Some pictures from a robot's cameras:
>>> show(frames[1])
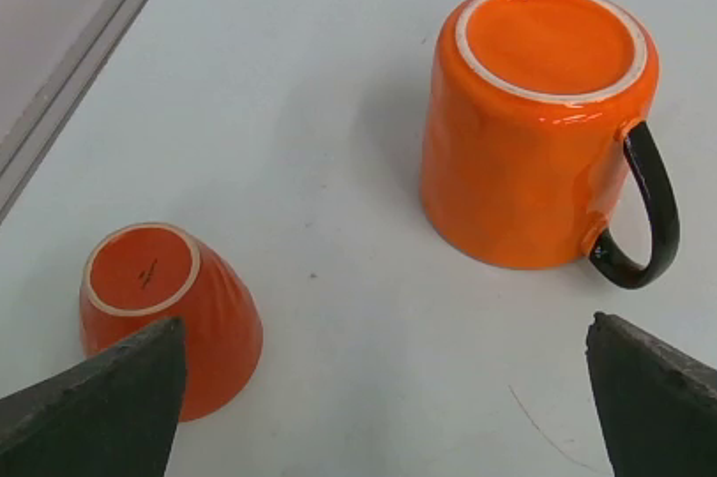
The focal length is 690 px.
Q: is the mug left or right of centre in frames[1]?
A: Right.
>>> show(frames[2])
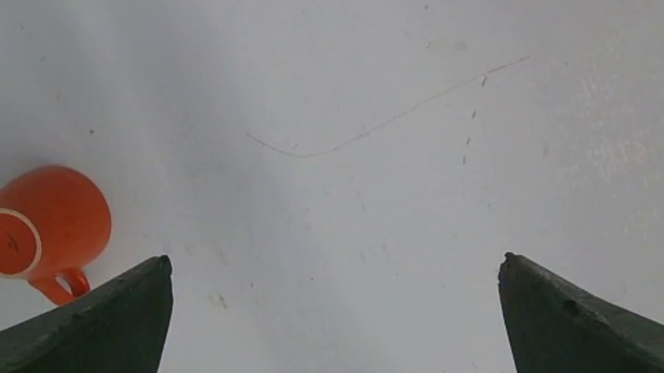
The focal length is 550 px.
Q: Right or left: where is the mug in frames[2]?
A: Left.
